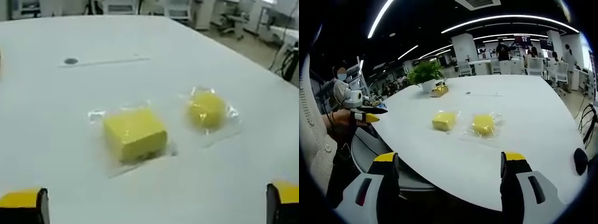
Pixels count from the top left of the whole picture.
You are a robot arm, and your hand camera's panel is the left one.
Q: Hey, which is nearer the camera, the round block located at [206, 108] or the square block located at [134, 132]?
A: the round block
B: the square block
A: B
Q: Determine the physical width of the square block located at [134, 132].
A: 2.3 inches
B: 3.9 inches
C: 11.2 inches
D: 6.6 inches
A: B
Q: Tell me how far it is between the round block located at [206, 108] and the square block located at [134, 132].
A: 13.1 inches
B: 6.6 inches
C: 26.2 inches
A: B
